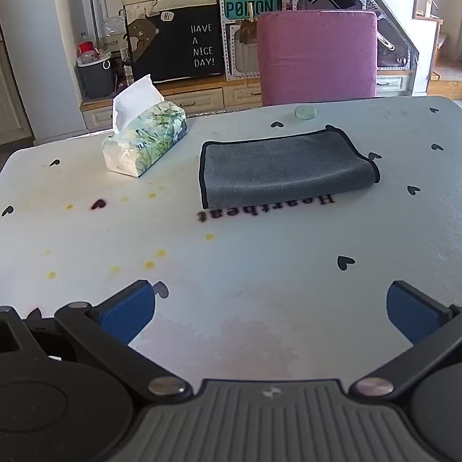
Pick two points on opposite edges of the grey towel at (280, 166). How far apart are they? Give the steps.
Real size ≈ 29.8 cm
Edge pixels: (199, 178), (362, 156)
Size in the image = √((362 − 199)² + (178 − 156)²) = 164 px
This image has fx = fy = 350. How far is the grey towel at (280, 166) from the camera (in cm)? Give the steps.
Distance = focal length × real size / size in the image = 350 × 29.8 / 164 = 63.6 cm
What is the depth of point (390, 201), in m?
0.574
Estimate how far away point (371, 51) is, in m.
2.078
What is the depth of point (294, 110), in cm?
83.1
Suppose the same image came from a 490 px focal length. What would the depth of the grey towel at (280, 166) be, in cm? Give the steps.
Distance = focal length × real size / size in the image = 490 × 29.8 / 164 = 89.0 cm
